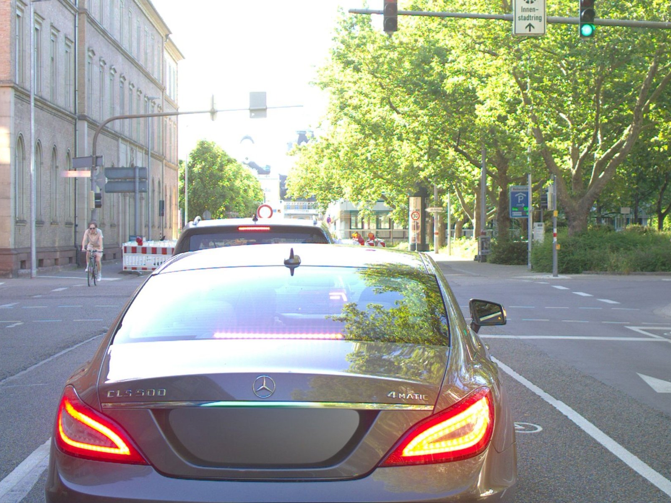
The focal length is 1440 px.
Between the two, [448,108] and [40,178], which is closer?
[40,178]

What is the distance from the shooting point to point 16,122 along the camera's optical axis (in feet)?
145

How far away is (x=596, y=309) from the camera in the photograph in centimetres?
2828

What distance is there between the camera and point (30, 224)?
45.4 m

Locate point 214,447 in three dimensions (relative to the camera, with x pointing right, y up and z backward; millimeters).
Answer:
(-422, -682, -5022)

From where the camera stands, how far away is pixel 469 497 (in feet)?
16.5

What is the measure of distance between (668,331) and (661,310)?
20.1 feet

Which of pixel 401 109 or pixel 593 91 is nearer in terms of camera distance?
pixel 593 91

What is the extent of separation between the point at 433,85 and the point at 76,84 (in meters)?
19.3

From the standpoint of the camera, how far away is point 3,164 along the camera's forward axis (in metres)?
44.3

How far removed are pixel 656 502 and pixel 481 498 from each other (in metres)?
3.50

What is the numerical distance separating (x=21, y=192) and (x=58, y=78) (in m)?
7.07

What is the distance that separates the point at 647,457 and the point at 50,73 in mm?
41977

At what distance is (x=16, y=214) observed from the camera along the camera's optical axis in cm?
4423

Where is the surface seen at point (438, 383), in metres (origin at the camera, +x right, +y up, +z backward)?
(0.36, -0.46, -5.08)

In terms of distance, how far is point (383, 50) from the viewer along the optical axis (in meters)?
71.3

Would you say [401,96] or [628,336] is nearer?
[628,336]

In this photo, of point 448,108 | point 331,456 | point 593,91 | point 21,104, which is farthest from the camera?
point 448,108

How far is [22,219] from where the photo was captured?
44.2m

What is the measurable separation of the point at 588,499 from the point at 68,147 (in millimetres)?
45794

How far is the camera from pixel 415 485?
16.4 ft

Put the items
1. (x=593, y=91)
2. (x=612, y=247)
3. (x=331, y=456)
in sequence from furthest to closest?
(x=612, y=247)
(x=593, y=91)
(x=331, y=456)

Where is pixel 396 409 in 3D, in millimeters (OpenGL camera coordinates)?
(215, -547, -5019)
